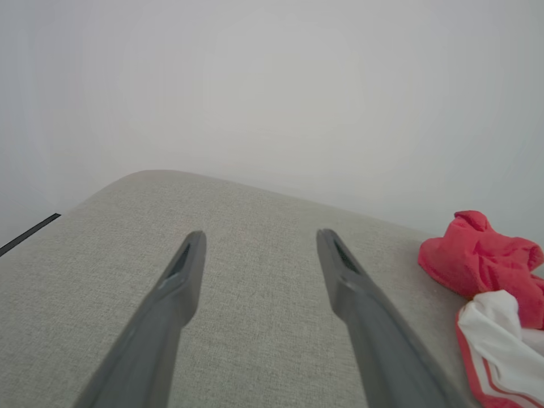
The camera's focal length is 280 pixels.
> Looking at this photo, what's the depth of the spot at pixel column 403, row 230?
422 mm
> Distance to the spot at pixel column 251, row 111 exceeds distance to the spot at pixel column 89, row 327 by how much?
341 mm
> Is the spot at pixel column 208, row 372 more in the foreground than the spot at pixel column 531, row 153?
yes
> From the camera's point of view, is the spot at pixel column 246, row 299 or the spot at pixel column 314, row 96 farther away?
the spot at pixel column 314, row 96
